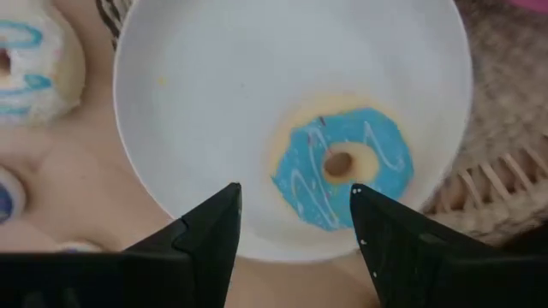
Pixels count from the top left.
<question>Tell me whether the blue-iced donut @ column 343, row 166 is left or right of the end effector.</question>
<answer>right</answer>
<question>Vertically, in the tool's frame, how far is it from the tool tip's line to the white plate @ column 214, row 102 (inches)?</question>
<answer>up by 1.0 inches</answer>
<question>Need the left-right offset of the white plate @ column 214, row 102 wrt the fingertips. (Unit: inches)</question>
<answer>left by 1.9 inches</answer>
